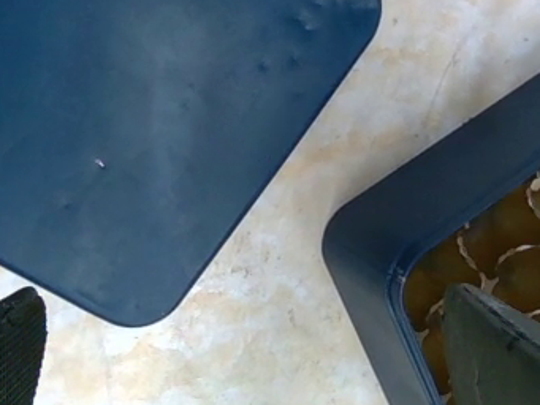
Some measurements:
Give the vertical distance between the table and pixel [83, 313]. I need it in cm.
Roughly 0.0 cm
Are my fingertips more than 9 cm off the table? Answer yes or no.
Yes
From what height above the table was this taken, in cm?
Roughly 26.6 cm
